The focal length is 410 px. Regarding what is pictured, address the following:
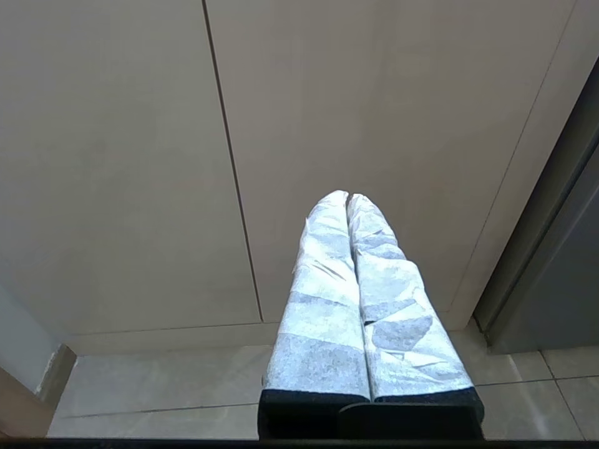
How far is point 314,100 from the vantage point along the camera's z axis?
1.916 ft

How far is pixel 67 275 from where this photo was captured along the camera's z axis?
838mm

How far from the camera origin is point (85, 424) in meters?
0.98

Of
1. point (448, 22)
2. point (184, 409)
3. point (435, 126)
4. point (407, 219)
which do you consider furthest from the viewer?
point (184, 409)

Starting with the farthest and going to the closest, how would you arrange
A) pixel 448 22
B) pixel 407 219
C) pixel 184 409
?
1. pixel 184 409
2. pixel 407 219
3. pixel 448 22

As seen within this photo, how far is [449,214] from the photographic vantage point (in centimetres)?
77.9

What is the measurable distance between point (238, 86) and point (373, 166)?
0.26 m

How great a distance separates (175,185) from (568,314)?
35.45 inches

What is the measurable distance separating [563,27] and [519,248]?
0.46 meters

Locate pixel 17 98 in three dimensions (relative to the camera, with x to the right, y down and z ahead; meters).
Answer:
(-0.376, -0.169, 0.557)

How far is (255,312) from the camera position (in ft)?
3.26

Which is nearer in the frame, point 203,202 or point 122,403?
point 203,202

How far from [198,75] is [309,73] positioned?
148mm

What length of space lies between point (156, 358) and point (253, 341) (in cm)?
26.3

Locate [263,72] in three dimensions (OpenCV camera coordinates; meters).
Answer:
(-0.048, -0.204, 0.550)

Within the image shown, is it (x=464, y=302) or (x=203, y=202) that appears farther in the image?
(x=464, y=302)

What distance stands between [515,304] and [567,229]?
10.01 inches

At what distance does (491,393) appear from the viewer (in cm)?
100.3

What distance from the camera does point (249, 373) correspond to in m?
1.05

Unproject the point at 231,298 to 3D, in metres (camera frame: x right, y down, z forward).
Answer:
(-0.155, 0.168, 0.942)

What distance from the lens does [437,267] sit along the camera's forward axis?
89.9 cm

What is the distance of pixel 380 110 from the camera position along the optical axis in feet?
1.98

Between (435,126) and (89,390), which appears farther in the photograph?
(89,390)
